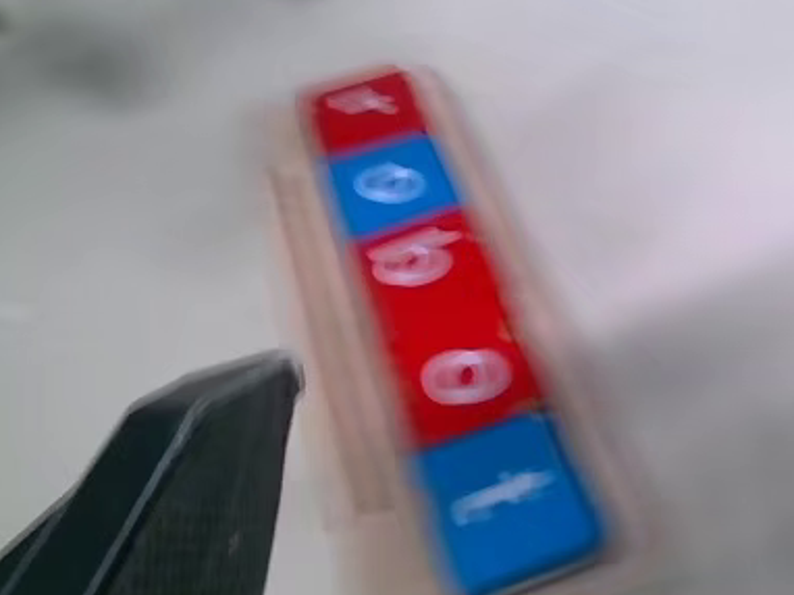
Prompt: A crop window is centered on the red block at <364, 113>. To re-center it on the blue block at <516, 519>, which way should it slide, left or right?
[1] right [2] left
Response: [1]

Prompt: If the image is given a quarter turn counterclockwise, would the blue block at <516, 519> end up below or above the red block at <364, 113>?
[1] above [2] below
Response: [1]

